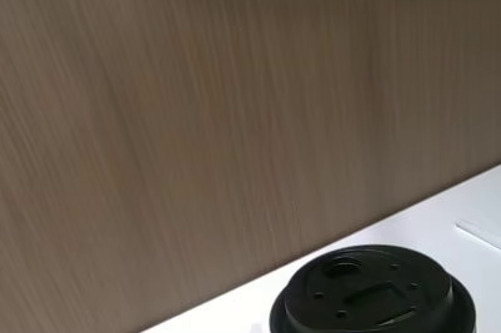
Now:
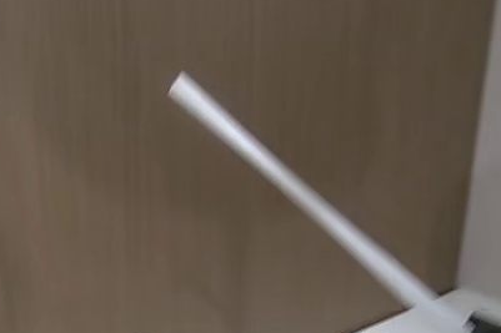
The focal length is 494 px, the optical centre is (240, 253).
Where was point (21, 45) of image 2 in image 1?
out of view
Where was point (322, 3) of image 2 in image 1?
out of view
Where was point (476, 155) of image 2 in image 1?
out of view
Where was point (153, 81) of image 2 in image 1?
out of view
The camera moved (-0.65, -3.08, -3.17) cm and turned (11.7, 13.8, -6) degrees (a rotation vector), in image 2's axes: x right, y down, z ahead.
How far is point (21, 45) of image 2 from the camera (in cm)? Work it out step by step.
Same point in image 1: out of view, so can't triangulate
Depth ≈ 27.5 cm
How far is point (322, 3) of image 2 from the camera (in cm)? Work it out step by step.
Same point in image 1: out of view, so can't triangulate
Depth ≈ 41.3 cm
